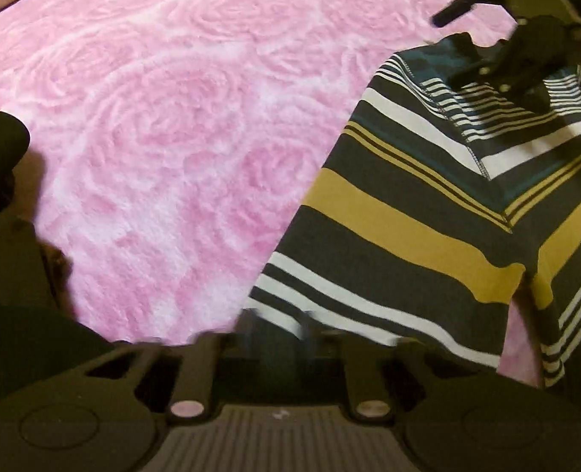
point (256, 180) distance from lens (meters) = 0.195
camera-nearest of point (334, 412) and point (155, 296) = point (334, 412)
lens-to-point (478, 20) distance (meters) = 0.335
distance from camera to point (252, 90) (meters) = 0.223
point (221, 15) depth estimate (meters) = 0.261
